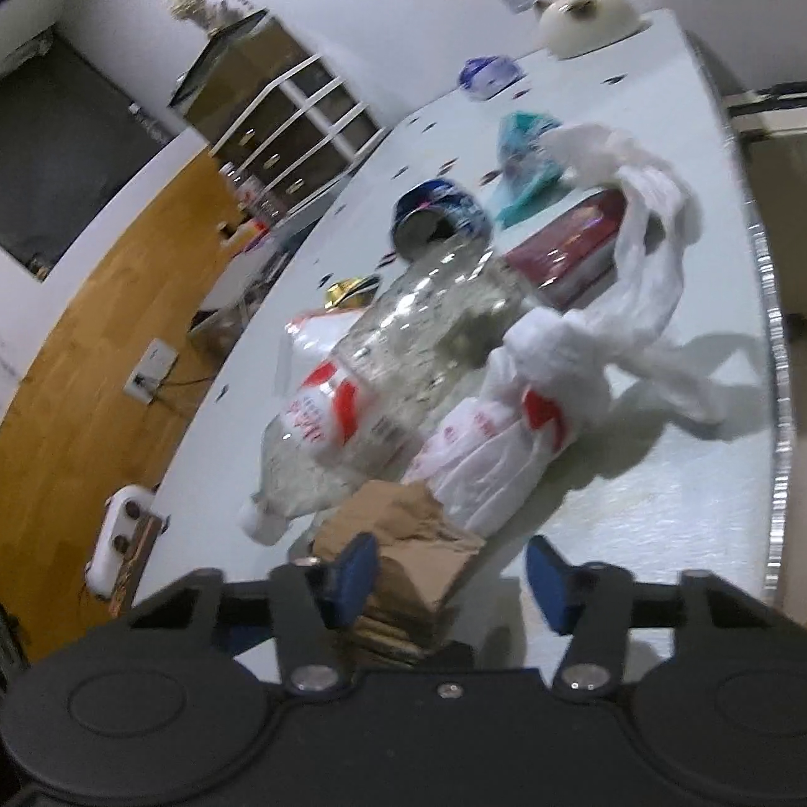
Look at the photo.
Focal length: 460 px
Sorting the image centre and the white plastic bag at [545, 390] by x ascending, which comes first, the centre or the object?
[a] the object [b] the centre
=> b
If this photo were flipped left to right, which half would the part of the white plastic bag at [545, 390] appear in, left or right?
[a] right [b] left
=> b
